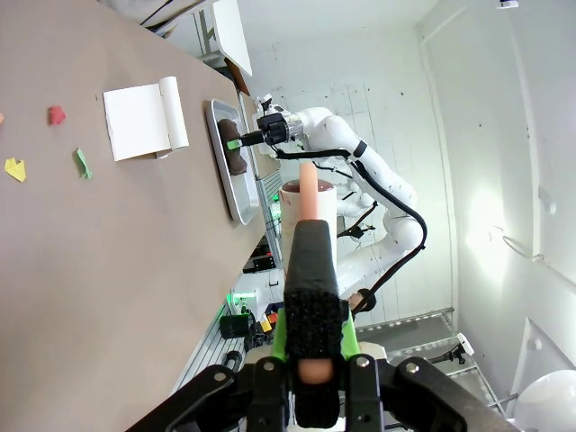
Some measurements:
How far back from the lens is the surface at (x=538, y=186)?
Approximately 195.6 centimetres
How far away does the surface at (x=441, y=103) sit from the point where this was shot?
Approximately 336.3 centimetres
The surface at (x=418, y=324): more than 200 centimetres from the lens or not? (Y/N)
Y
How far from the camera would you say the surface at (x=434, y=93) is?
Approximately 347.6 centimetres
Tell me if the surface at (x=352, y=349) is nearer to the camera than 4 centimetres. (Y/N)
N
